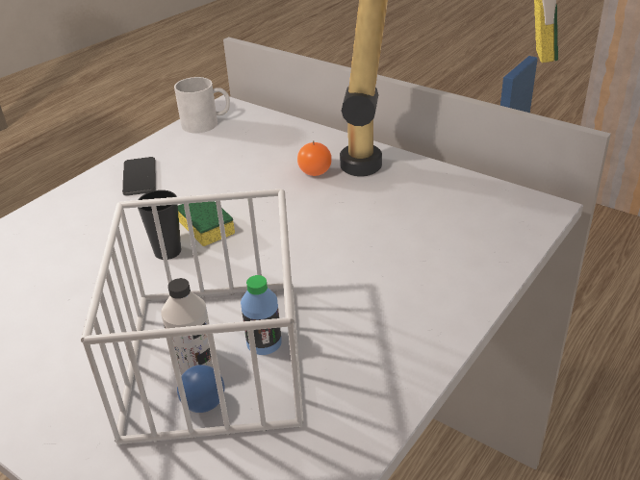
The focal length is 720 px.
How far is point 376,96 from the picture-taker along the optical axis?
1474 mm

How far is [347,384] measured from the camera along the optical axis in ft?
3.51

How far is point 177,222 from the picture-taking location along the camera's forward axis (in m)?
1.30

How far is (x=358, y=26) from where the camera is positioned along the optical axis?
1.36 metres

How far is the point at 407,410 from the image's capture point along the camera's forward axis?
1025 mm

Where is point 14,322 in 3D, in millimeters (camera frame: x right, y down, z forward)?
(-508, 138, 1211)

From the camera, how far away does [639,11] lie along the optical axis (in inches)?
97.31

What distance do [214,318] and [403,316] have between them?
0.31m

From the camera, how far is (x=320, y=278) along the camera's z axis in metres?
1.27

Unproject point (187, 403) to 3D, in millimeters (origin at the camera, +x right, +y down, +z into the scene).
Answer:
(-177, 218, 964)

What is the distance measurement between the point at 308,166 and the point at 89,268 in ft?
1.58

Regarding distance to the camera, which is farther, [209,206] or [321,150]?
[321,150]

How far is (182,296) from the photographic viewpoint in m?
1.02

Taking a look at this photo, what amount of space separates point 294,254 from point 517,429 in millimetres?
960

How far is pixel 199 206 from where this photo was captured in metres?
1.40

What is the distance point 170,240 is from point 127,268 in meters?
0.18

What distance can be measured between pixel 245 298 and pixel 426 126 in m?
0.70

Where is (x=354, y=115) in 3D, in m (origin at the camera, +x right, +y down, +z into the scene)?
(0.070, -0.251, 1.451)

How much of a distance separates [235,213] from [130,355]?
1.905 ft
